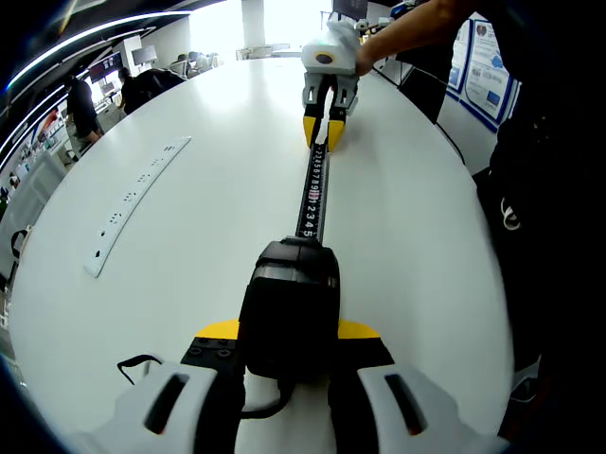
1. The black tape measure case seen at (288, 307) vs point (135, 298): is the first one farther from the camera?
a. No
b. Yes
a. No
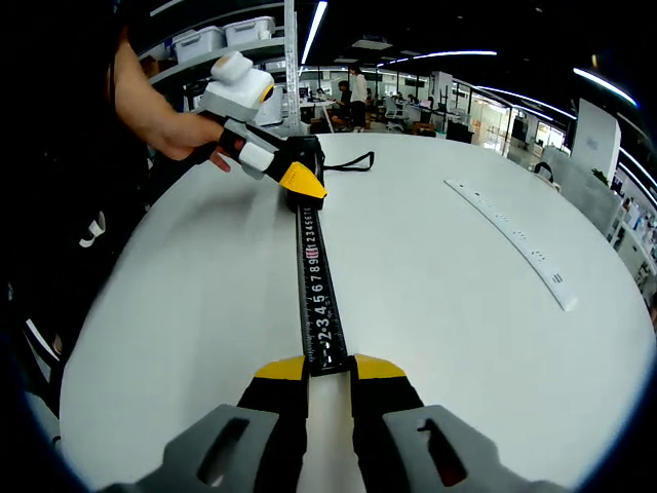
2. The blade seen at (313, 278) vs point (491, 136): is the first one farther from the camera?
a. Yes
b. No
b. No
